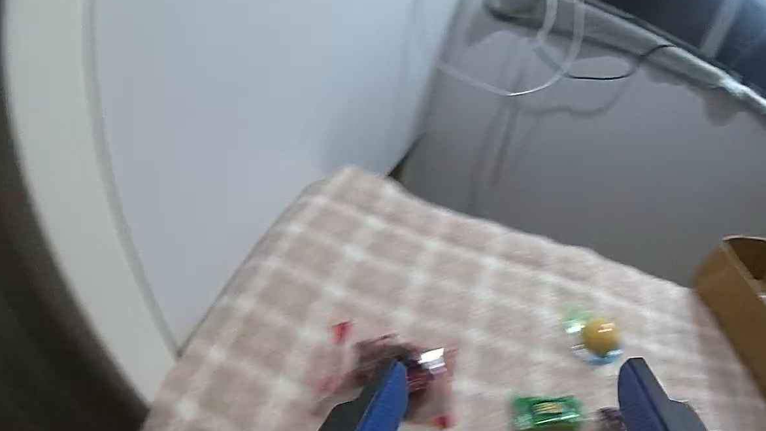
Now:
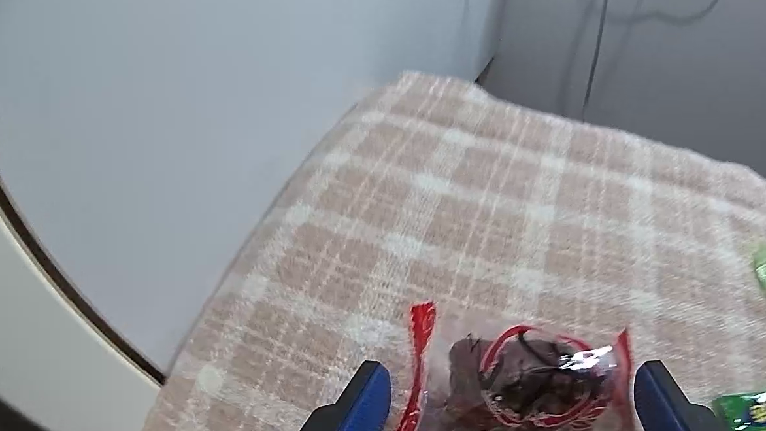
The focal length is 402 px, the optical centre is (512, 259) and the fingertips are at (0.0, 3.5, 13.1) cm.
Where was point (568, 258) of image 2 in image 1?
[433, 305]
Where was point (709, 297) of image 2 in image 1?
[524, 337]
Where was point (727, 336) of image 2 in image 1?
[533, 361]
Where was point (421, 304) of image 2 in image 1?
[343, 322]
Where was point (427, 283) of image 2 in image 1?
[347, 311]
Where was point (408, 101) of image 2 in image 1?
[343, 191]
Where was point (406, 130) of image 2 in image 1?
[341, 213]
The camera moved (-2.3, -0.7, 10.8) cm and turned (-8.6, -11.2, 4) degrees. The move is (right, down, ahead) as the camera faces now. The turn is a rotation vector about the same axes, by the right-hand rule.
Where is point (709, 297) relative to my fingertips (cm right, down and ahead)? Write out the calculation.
Match in image 1: (524, 337)
Lens distortion: too large to triangulate
Depth: about 16.0 cm
Right of the camera: about 8.6 cm
Down from the camera: about 1.6 cm
From the fingertips = (right, down, depth) - fingertips = (8.6, 1.6, 16.0) - (0.0, 3.5, 13.1) = (8.6, -1.9, 2.9) cm
Would closing now pinch that exact spot? no
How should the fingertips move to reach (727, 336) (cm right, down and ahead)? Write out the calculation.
Match in image 1: (533, 361)
Lens distortion: too large to triangulate
Depth: about 14.9 cm
Right of the camera: about 9.0 cm
Down from the camera: about 3.2 cm
From the fingertips = (right, down, depth) - fingertips = (9.0, 3.2, 14.9) - (0.0, 3.5, 13.1) = (9.0, -0.3, 1.8) cm
Would closing now pinch that exact spot? no
